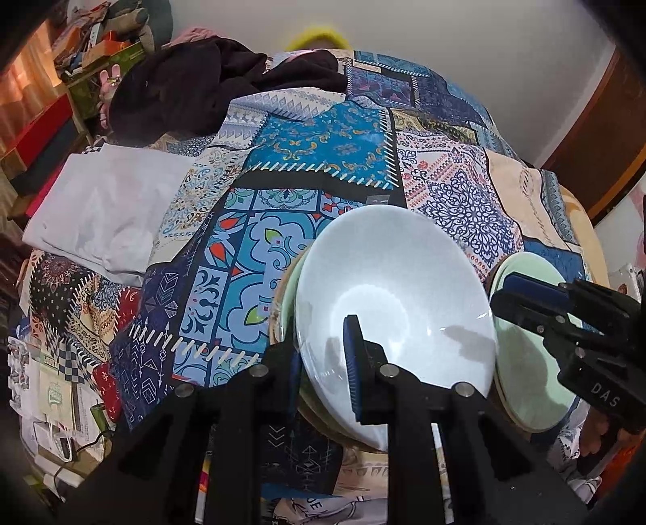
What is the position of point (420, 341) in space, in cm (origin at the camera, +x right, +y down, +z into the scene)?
(6.4, 5.3, 15.0)

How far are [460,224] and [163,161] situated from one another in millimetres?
505

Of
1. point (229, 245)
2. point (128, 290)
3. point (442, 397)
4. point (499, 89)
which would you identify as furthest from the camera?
point (499, 89)

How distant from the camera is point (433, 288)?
0.161 metres

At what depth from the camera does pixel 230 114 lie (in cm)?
40.8

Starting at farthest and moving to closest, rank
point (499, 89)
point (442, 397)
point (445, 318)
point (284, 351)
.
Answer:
point (499, 89)
point (445, 318)
point (284, 351)
point (442, 397)

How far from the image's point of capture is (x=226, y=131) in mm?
404

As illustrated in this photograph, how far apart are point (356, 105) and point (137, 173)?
446 mm

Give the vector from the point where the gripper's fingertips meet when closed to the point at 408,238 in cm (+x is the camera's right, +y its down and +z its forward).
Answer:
(5.6, -5.0, 2.6)

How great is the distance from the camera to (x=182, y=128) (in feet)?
1.456

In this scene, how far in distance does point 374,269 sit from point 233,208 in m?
0.156

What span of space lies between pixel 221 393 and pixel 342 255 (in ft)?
0.318

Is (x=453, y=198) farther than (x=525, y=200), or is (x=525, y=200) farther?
(x=525, y=200)

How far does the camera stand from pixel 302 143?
11.03 inches

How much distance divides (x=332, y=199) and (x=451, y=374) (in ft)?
0.630

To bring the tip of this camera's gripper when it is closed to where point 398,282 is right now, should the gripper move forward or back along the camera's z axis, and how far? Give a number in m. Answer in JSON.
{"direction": "forward", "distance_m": 0.031}

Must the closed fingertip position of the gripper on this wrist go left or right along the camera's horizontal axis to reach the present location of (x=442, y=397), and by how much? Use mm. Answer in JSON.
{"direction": "right", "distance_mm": 40}

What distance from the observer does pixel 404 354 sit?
143mm

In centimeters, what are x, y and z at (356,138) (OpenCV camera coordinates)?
(4.4, -17.0, 31.2)

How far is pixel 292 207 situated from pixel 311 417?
18.2 cm

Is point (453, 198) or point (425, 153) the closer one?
point (453, 198)

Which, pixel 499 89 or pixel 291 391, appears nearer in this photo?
pixel 291 391

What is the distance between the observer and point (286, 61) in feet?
1.539

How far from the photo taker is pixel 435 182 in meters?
0.292

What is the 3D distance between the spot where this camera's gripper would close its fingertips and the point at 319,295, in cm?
1.7

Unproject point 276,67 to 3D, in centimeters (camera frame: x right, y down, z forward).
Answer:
(-11.6, -47.0, 46.1)

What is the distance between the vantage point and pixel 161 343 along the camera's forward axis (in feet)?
0.516
